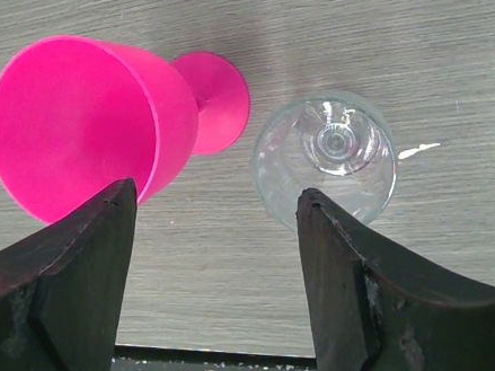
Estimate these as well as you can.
**Question:** Does the TCP fall short of the pink goblet at pixel [80, 120] after 4.5 centimeters along its heading? (Y/N)
**Answer:** Y.

**Question:** The pink goblet at pixel [80, 120], left or right of the fingertips, and how much? [centimeters] No need to be exact. Just the number. Count right as positive.
**Answer:** -7

